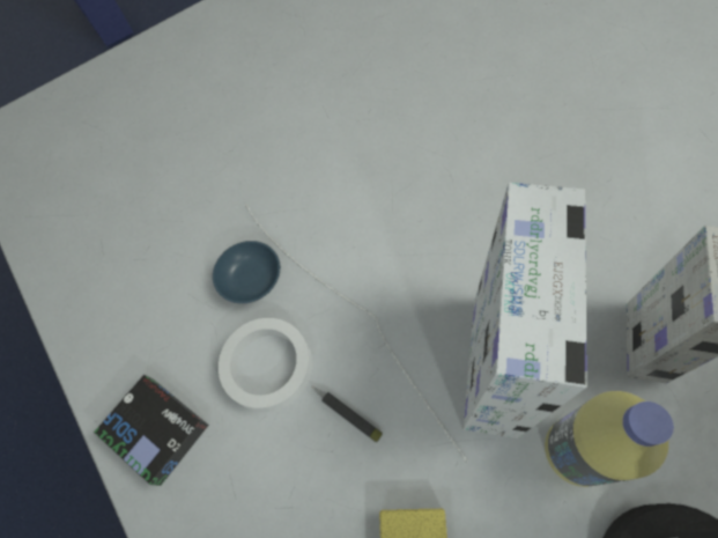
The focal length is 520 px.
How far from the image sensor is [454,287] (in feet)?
2.031

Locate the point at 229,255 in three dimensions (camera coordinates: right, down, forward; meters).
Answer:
(-0.162, -0.017, 0.646)

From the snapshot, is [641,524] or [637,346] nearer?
[641,524]

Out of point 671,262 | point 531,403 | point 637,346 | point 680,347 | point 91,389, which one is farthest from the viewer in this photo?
point 91,389

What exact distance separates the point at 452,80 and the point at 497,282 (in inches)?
18.66

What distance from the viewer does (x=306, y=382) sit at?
0.580 m

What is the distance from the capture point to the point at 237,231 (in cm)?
68.2

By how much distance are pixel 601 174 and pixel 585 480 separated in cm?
38.8

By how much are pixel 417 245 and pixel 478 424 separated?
23.5 centimetres

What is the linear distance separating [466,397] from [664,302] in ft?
0.701

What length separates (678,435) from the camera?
1.727 feet

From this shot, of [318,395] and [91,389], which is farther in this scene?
[91,389]

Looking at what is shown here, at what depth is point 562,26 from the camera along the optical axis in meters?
0.787

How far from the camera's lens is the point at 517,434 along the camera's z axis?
0.517 meters

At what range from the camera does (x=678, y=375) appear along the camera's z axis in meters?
0.519

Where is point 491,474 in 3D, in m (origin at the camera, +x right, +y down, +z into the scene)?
(0.136, 0.210, 0.527)

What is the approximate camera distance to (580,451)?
42.7 cm
